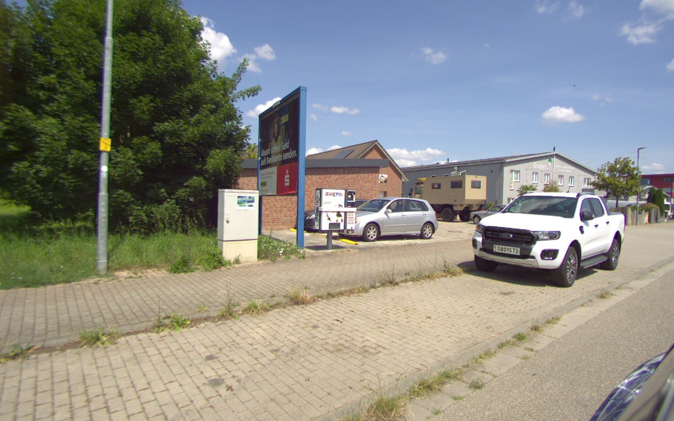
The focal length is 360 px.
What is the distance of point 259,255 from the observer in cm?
797

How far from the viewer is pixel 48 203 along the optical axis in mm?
10560

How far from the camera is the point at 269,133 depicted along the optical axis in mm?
11852

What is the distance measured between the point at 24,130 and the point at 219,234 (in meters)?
7.26

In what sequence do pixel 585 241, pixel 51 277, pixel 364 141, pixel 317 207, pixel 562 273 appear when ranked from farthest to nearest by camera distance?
1. pixel 364 141
2. pixel 317 207
3. pixel 585 241
4. pixel 562 273
5. pixel 51 277

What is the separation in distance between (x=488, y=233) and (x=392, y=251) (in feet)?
9.15

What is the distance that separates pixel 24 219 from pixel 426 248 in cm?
1639

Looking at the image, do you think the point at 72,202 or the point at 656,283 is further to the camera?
the point at 72,202

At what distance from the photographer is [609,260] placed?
8898mm

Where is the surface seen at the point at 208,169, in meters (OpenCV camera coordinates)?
(-4.13, -1.25, 11.64)

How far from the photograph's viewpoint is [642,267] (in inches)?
364

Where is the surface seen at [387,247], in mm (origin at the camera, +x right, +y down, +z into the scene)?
(1464, 1016, 10448)

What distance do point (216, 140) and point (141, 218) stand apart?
378cm

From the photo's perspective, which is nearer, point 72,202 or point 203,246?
point 203,246

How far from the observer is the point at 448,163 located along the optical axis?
158ft

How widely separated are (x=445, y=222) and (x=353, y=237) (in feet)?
48.6

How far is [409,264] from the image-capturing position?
315 inches

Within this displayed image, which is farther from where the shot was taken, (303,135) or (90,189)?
(90,189)

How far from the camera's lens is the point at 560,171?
46.0m

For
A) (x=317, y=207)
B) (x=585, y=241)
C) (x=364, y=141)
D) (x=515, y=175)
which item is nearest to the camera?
(x=585, y=241)

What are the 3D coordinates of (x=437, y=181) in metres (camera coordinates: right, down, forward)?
(7.75, -2.14, 27.98)

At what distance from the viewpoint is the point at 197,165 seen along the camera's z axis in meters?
11.7

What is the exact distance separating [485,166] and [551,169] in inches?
363
